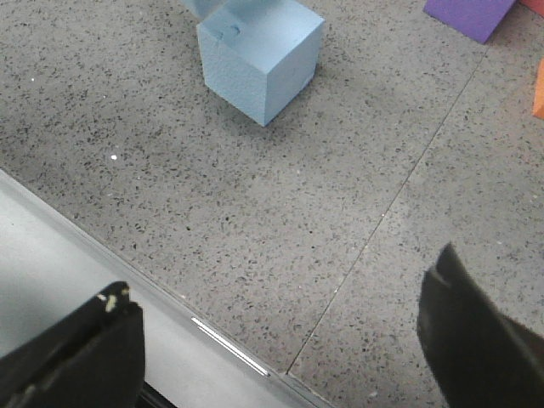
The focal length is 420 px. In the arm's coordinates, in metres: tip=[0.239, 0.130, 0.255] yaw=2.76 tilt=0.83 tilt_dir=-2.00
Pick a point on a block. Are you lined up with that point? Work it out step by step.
Block: pixel (259, 44)
Going straight down, the gripper lands at: (268, 362)
Offset right in the picture: about -0.004 m
Offset up in the picture: about 0.179 m
Picture right, in the arm's axes = (cos(yaw), sin(yaw)) = (cos(2.76), sin(2.76)) = (-0.928, 0.372)
Picture up, in the arm's axes = (-sin(yaw), cos(yaw)) = (-0.372, -0.928)
Move = offset right * picture right + offset up * picture up = -0.004 * (-0.928, 0.372) + 0.179 * (-0.372, -0.928) = (-0.063, -0.168) m
Target = tip + move = (0.239, 0.130) + (-0.063, -0.168) = (0.176, -0.038) m
Length of the move = sqrt((-0.063)^2 + (-0.168)^2) = 0.179 m
Lined up (within 0.02 m)? 0.179 >= 0.02, so no
